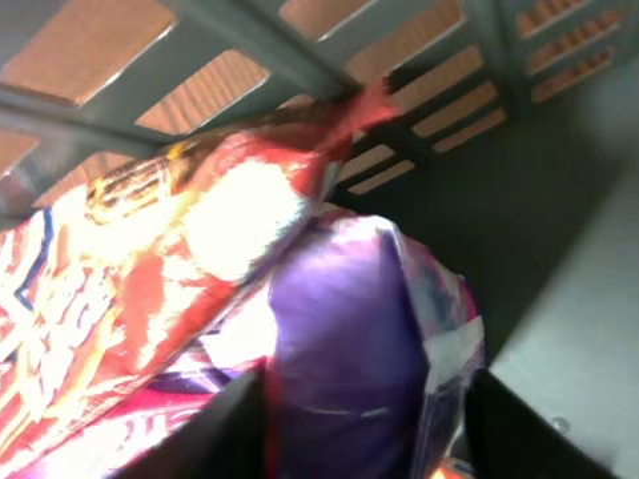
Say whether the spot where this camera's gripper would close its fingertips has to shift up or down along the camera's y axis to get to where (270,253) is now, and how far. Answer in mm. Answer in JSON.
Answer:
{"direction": "up", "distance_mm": 31}

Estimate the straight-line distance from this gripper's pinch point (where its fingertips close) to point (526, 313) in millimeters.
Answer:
101

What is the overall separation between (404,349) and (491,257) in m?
0.108

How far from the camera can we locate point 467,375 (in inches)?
3.64

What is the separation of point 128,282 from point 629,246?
16.1 centimetres

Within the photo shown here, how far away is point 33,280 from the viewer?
11.0cm

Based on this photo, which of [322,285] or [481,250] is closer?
[322,285]

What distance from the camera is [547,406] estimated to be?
16.4cm

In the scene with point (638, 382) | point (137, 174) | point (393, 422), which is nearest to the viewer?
point (393, 422)

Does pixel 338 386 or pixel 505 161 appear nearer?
pixel 338 386

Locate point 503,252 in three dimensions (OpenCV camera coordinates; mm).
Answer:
(74, 5, 167)

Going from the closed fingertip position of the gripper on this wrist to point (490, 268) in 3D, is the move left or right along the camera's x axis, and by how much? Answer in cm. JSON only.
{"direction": "right", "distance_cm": 6.1}

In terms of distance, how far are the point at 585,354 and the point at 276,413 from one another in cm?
13.4

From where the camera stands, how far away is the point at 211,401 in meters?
0.082

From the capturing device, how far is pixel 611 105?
0.473 feet

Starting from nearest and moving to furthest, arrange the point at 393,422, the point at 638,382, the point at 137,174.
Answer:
the point at 393,422
the point at 137,174
the point at 638,382

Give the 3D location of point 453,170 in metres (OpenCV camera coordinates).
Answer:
(0.055, -0.028, 0.172)

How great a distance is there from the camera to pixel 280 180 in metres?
0.081

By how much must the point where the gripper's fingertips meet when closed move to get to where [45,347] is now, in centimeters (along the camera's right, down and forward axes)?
(-6.9, -1.0, 0.6)

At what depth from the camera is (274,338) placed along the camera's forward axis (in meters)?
0.081

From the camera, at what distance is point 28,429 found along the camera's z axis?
3.99 inches

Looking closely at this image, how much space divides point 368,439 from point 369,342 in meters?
0.017

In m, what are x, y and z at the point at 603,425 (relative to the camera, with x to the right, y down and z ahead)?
(0.109, 0.071, 0.154)

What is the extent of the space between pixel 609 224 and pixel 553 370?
0.061 m

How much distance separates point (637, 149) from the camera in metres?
0.143

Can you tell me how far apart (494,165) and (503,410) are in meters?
0.117

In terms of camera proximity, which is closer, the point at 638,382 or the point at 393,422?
the point at 393,422
